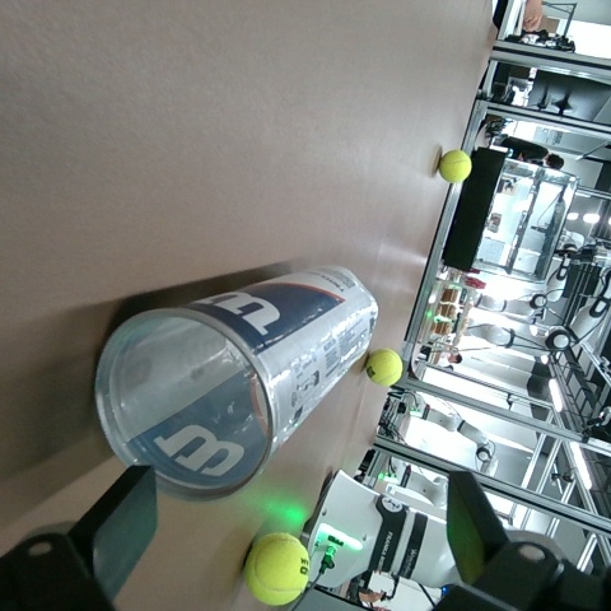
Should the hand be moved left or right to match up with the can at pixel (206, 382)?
Left.

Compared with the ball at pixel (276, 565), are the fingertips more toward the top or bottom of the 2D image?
Top.

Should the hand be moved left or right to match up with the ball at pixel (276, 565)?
Left.

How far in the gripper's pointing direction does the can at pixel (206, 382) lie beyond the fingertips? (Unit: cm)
9.0cm.

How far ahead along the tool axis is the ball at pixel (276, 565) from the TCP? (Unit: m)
0.296m.

